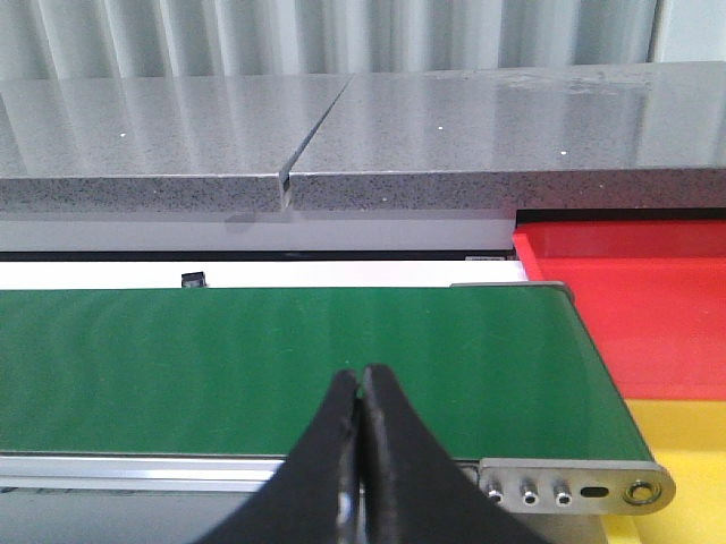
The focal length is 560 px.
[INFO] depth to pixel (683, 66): 36.9 in
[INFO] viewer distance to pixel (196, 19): 41.8 in
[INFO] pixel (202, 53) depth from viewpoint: 42.9 in
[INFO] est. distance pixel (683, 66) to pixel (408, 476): 42.2 in
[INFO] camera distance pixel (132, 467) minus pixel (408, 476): 7.1 in
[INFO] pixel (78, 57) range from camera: 43.7 in
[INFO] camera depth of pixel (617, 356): 16.0 in
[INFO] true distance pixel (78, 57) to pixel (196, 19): 10.1 in
